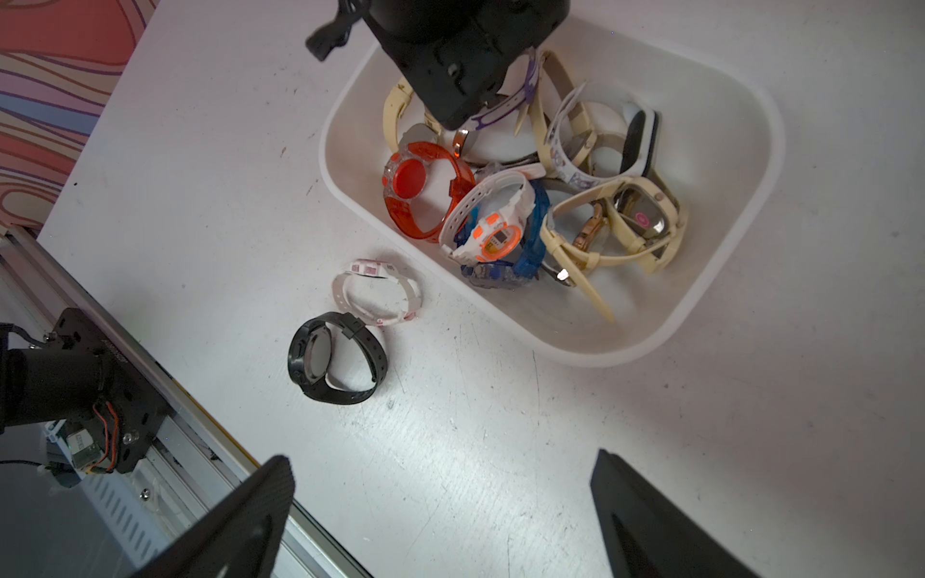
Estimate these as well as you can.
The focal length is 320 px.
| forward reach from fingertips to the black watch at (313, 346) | 13.2 centimetres. |
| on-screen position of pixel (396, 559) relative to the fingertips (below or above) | Below. |
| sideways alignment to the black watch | Left by 10.3 centimetres. |
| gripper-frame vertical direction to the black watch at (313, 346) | Down. |
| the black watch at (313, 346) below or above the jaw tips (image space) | Above. |
